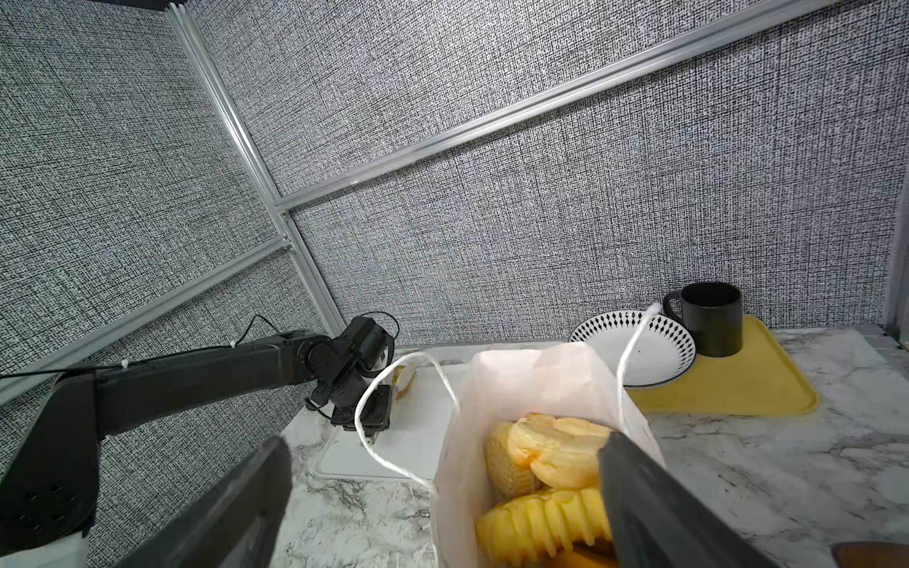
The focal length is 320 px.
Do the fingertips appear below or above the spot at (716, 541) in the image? above
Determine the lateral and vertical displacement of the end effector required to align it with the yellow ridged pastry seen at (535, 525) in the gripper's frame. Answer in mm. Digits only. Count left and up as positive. -73, -195
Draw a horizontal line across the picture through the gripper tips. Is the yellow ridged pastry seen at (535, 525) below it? yes
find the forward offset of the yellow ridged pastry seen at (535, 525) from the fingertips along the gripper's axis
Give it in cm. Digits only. 8.3
